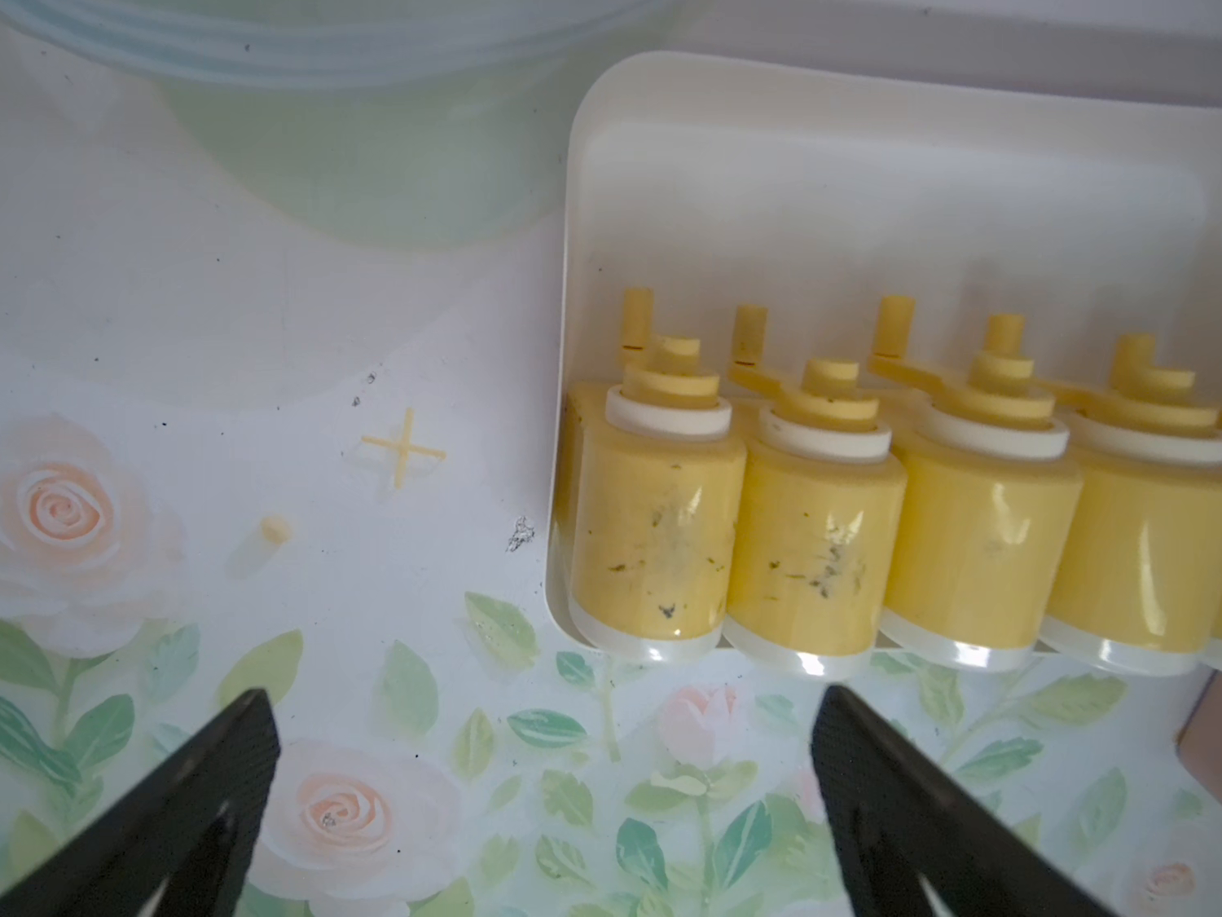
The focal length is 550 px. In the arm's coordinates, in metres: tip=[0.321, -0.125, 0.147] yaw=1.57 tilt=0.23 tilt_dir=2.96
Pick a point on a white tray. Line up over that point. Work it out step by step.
White tray: pixel (799, 191)
Spot straight below the gripper: (538, 458)
Error right in the picture ≈ 0.100 m
Error up in the picture ≈ 0.097 m
Picture right, in the arm's axes = (cos(yaw), sin(yaw)) = (cos(1.57), sin(1.57)) = (0.001, 1.000)
Picture up, in the arm's axes = (-sin(yaw), cos(yaw)) = (-1.000, 0.001)
Move = error right * picture right + error up * picture up = 0.100 * (0.001, 1.000) + 0.097 * (-1.000, 0.001) = (-0.097, 0.100) m
Goal = tip + move = (0.321, -0.125) + (-0.097, 0.100) = (0.224, -0.025) m
Distance to move = sqrt((-0.097)^2 + 0.100^2) = 0.139 m
Already lined up (within 0.02 m)? 0.139 >= 0.02, so no
